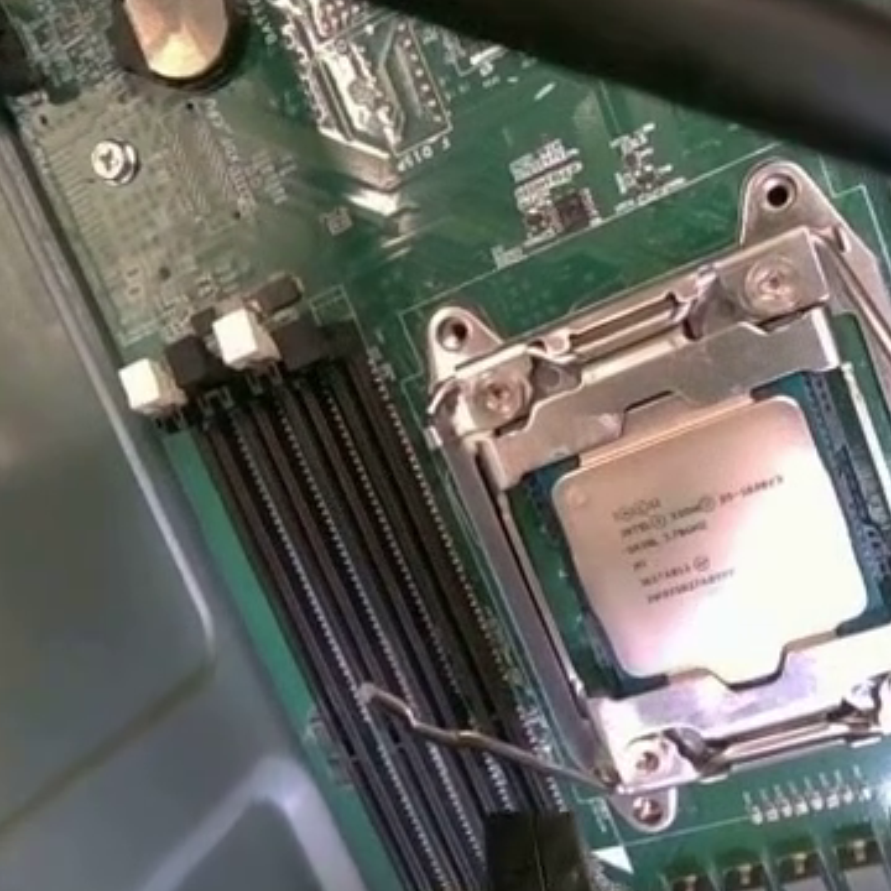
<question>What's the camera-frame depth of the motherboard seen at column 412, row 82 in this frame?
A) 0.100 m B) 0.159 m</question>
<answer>B</answer>
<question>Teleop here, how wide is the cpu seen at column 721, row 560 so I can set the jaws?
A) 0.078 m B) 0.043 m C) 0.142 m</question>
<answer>B</answer>
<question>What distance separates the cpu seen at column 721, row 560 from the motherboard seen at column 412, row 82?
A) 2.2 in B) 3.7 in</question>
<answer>B</answer>
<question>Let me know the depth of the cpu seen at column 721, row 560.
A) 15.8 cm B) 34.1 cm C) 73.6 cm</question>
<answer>A</answer>
